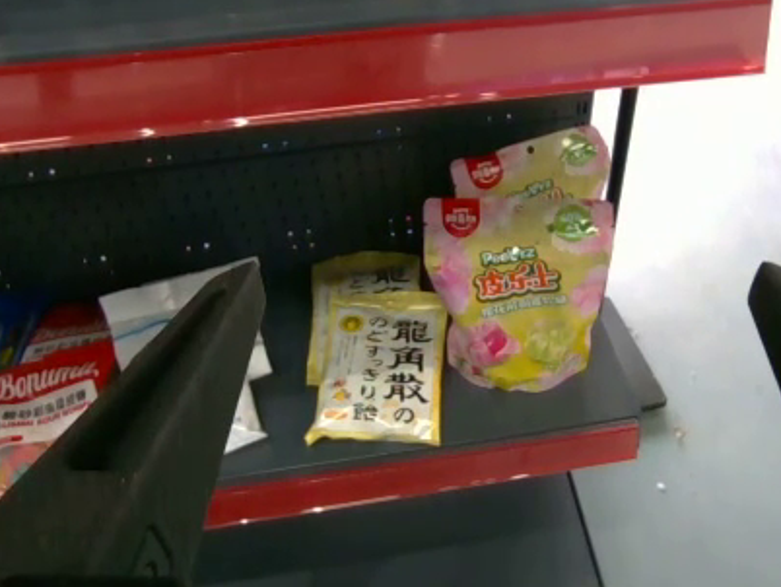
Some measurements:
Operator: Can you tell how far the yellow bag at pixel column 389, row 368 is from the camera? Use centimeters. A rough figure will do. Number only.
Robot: 67
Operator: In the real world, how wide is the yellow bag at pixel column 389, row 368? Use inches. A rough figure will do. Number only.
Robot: 5
